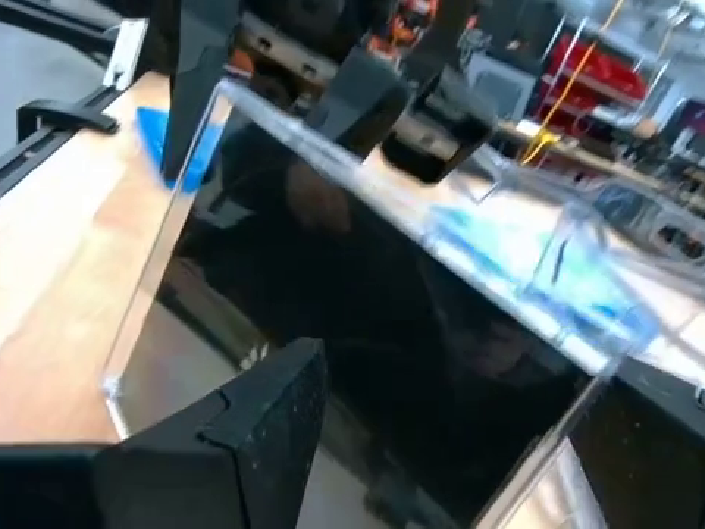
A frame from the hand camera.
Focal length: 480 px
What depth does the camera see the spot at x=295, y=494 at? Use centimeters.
8.4
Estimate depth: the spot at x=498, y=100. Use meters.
2.254
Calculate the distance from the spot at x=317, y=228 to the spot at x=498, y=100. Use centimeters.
239.1
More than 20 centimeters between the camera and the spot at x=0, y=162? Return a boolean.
True
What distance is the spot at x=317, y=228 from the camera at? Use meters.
0.116
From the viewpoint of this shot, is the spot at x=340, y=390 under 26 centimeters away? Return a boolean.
True
